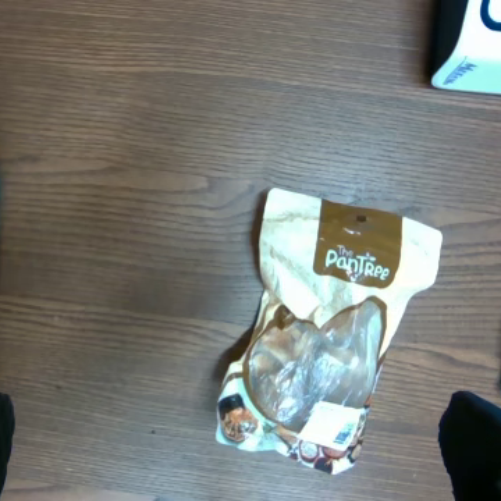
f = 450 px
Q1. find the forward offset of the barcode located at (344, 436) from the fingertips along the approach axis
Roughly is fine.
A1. 20 cm

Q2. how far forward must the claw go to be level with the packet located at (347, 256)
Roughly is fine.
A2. 24 cm

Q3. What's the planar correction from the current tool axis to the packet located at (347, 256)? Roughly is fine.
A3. 10 cm to the right, then 9 cm down

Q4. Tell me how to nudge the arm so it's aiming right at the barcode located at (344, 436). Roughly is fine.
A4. 10 cm to the right, then 23 cm down

